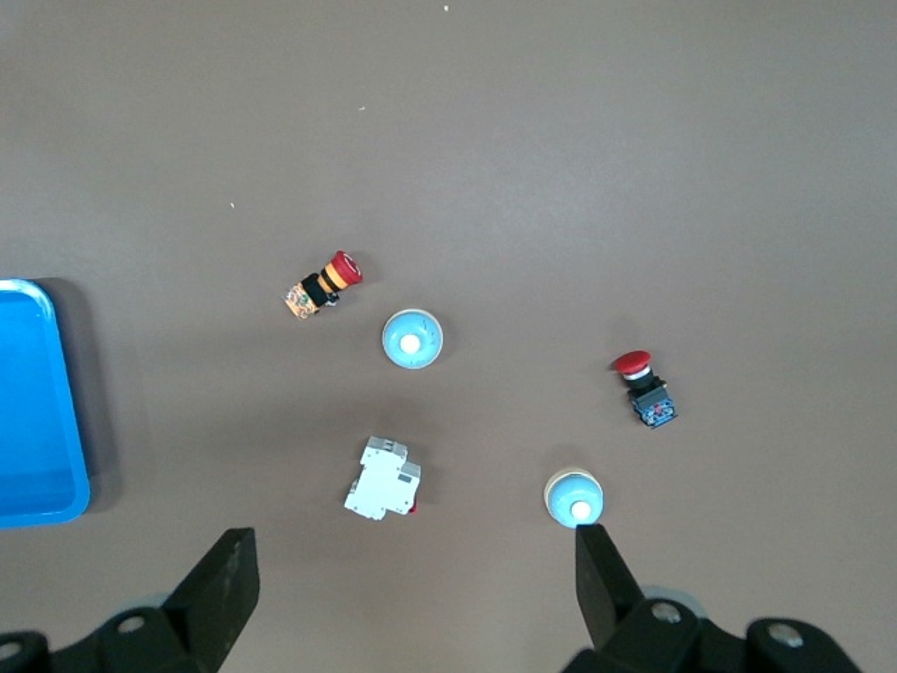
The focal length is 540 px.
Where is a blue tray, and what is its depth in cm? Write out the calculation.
Location: (45, 487)
Edges: (44, 295), (44, 523)
Size in pixels = 523 - 295 = 228 px
Physical size ≈ 24.8 cm
Distance = focal length * physical size / size in pixels = 540 * 24.8 / 228 = 58.7 cm
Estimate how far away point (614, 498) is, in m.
0.615
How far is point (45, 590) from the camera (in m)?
0.625
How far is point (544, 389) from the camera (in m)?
0.595
